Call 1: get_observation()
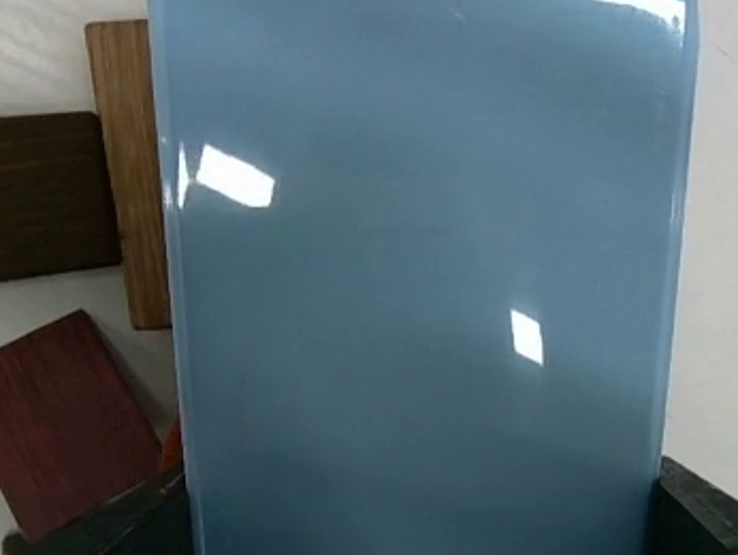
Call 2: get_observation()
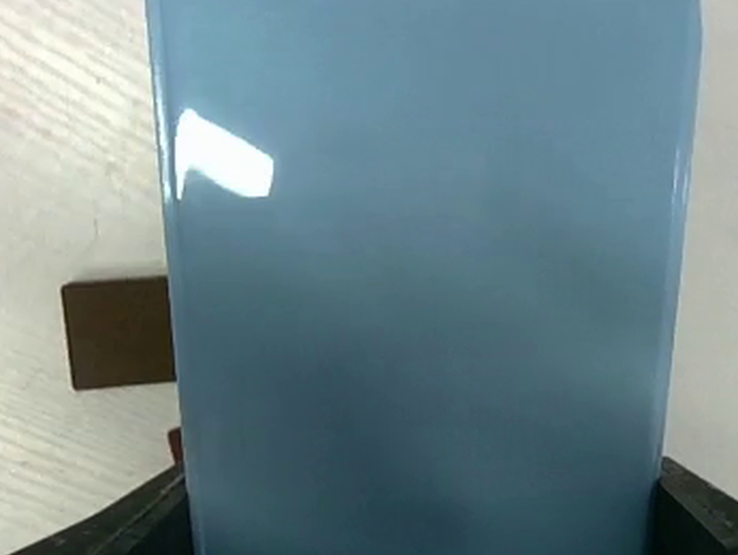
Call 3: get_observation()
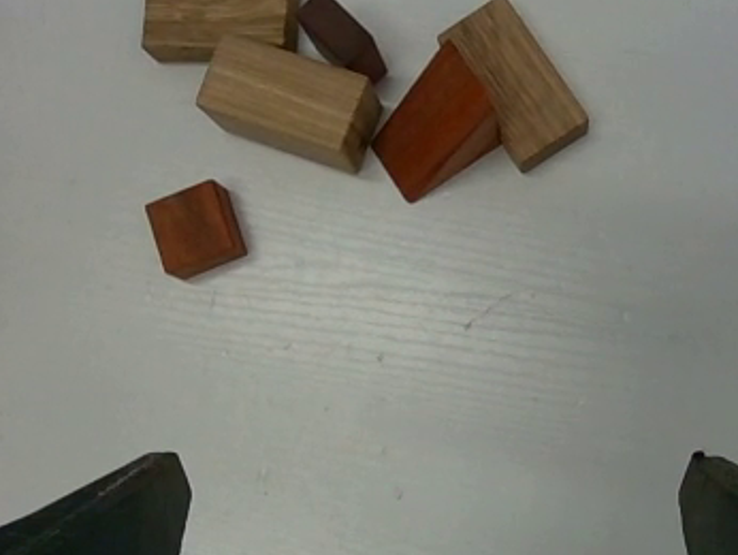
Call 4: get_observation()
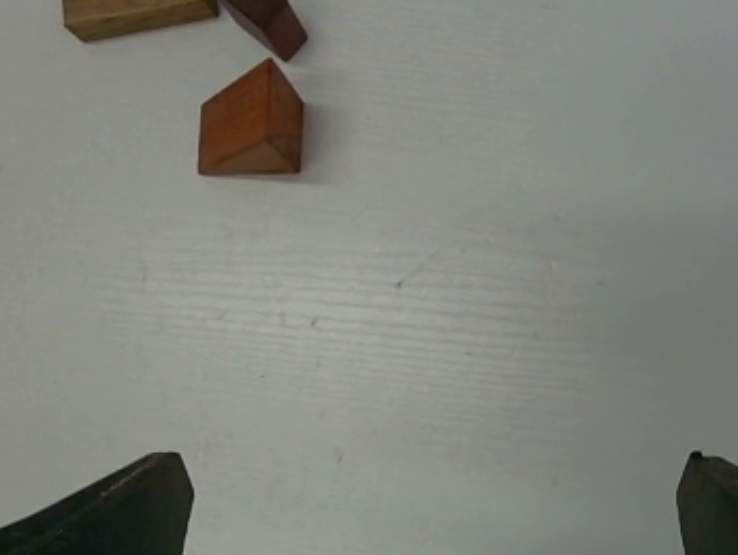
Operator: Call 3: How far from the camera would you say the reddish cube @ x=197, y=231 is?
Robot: 327 mm.
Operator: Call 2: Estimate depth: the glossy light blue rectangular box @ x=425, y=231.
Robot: I'd say 108 mm.
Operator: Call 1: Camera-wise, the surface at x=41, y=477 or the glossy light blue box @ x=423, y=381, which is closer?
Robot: the glossy light blue box @ x=423, y=381
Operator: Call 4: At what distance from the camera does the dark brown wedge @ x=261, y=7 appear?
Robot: The camera is 315 mm from the dark brown wedge @ x=261, y=7.
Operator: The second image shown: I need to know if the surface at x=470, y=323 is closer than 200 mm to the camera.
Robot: Yep.
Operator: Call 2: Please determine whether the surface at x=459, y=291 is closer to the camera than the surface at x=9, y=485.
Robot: Yep.
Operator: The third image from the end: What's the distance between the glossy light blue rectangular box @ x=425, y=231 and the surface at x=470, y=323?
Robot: Approximately 14 mm.
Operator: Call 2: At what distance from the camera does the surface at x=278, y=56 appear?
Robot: I'd estimate 103 mm.
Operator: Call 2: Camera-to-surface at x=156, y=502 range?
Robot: Roughly 116 mm from the viewpoint.
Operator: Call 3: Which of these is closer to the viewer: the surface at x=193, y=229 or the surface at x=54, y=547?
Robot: That's the surface at x=54, y=547.
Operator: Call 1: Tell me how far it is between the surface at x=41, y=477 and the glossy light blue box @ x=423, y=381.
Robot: Close to 97 mm.
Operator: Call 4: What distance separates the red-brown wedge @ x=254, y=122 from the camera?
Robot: 304 mm.
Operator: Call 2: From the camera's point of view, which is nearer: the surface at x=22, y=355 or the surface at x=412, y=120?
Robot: Looks like the surface at x=412, y=120.
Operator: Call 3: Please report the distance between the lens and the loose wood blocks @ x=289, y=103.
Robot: Roughly 312 mm from the viewpoint.
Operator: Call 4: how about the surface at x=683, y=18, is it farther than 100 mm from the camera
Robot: Yep.
